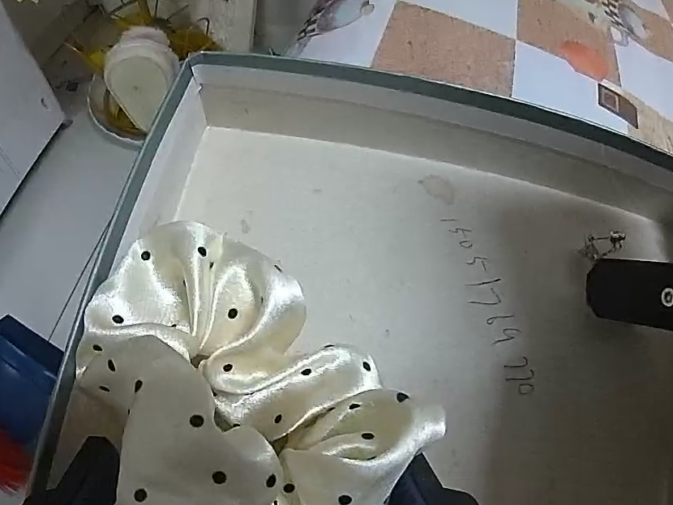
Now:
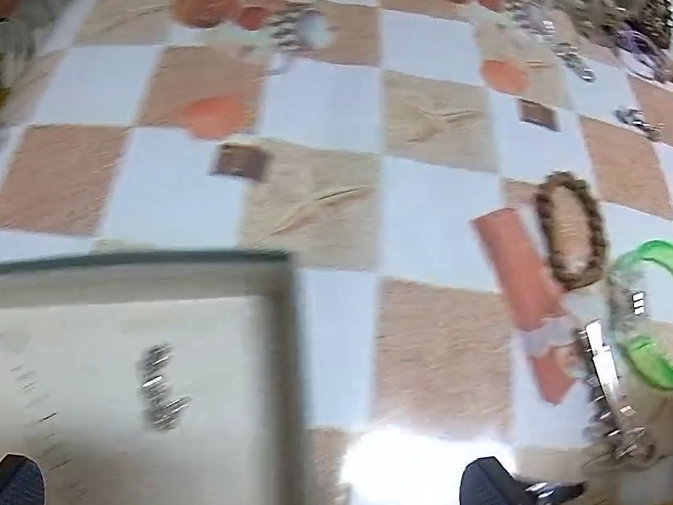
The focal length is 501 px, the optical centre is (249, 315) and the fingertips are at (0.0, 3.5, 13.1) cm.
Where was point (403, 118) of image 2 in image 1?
out of view
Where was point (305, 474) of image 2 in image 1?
out of view
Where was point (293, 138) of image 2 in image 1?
[647, 102]
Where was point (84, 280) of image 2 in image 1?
[531, 145]
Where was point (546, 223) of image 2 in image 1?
out of view
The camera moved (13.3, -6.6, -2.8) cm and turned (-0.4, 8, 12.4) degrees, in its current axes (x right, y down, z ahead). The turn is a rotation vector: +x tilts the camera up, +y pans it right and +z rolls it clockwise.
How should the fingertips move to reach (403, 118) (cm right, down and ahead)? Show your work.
In image 1: out of view, so can't triangulate
Depth ≈ 24.0 cm
Right of the camera ≈ 8.1 cm
Down from the camera ≈ -10.3 cm
Offset = (right, down, depth) − fingertips = (8.1, -10.3, 24.0) − (0.0, 3.5, 13.1) = (8.1, -13.8, 10.9) cm
Between the fingers? no
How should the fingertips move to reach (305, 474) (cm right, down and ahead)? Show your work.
In image 1: out of view, so can't triangulate
Depth ≈ 16.8 cm
Right of the camera ≈ 1.9 cm
Down from the camera ≈ 5.5 cm
Offset = (right, down, depth) − fingertips = (1.9, 5.5, 16.8) − (0.0, 3.5, 13.1) = (1.9, 2.0, 3.7) cm
Between the fingers? no
